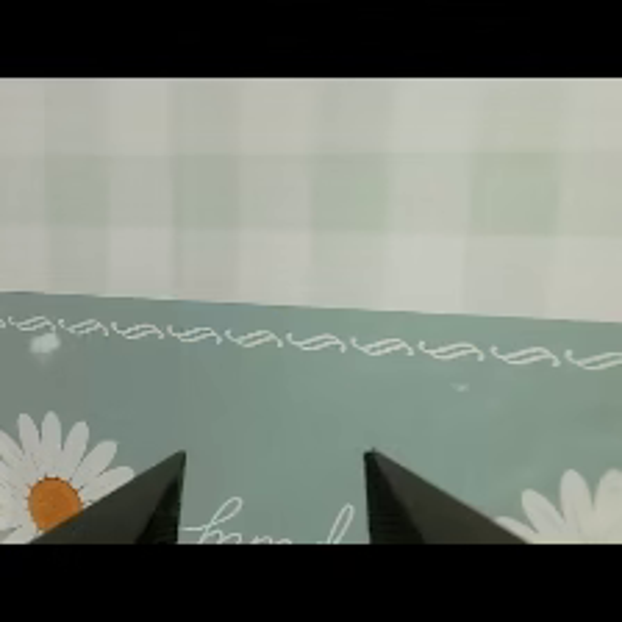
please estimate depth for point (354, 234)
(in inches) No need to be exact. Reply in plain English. The camera is separated from point (354, 234) by 13 inches.
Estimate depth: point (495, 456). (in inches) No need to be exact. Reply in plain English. The distance from the camera to point (495, 456) is 13 inches.
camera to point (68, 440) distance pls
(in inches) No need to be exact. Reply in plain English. Judging by eye, point (68, 440) is 16 inches from the camera.
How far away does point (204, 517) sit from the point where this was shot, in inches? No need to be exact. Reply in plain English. The camera sees point (204, 517) at a depth of 15 inches.
